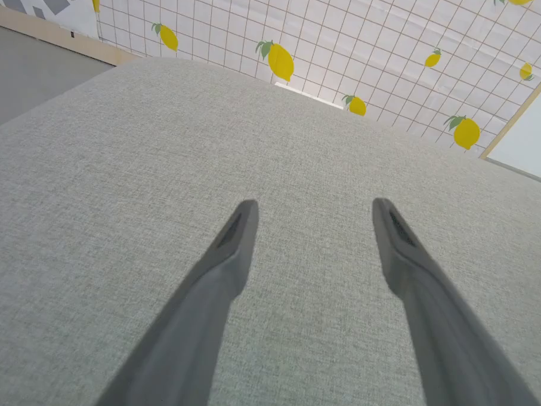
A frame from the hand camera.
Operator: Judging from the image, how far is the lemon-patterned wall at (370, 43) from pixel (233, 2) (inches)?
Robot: 14.5 in
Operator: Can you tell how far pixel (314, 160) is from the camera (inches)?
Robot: 10.1 in
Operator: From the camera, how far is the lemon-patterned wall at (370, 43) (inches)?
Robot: 27.6 in
